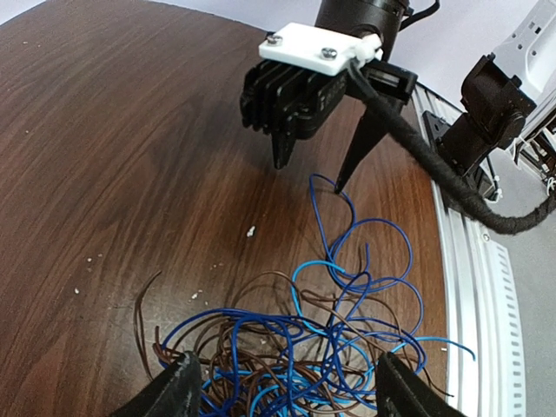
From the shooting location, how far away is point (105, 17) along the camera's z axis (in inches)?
12.34

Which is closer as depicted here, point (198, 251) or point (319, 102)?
point (319, 102)

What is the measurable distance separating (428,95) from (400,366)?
54.7 centimetres

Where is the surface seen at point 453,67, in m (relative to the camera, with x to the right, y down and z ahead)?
(0.317, -0.283, 0.440)

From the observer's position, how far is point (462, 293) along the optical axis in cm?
24.0

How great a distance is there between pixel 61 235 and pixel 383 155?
1.029ft

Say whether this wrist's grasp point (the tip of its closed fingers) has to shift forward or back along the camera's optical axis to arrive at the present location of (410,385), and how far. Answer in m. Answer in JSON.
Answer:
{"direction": "back", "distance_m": 0.026}

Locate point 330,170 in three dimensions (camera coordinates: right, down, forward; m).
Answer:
(0.042, -0.043, 0.267)

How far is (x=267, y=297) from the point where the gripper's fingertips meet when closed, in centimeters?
9.1

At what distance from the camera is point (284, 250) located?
8.11 inches

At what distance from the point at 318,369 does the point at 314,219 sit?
0.373 feet

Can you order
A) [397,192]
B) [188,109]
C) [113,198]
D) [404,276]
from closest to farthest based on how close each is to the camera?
1. [113,198]
2. [404,276]
3. [188,109]
4. [397,192]

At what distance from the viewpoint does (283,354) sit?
165 mm

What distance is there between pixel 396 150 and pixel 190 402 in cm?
32.8

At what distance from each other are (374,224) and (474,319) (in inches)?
5.44

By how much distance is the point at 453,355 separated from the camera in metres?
0.201

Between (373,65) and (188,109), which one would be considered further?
(188,109)

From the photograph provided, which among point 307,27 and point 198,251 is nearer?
point 307,27

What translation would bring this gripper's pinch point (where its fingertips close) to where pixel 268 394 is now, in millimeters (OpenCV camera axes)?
(-10, 47, 51)

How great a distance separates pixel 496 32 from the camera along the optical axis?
0.357 meters

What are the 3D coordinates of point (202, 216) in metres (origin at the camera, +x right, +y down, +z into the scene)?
(-0.058, 0.000, 0.199)

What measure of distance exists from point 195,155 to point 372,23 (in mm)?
163

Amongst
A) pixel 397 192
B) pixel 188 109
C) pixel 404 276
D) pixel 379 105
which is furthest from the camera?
pixel 397 192

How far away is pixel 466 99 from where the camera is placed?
11.52 inches

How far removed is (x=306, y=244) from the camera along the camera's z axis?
215 mm

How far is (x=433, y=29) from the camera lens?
0.393m

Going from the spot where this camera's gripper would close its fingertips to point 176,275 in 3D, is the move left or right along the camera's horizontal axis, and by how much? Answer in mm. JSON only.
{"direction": "left", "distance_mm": 69}
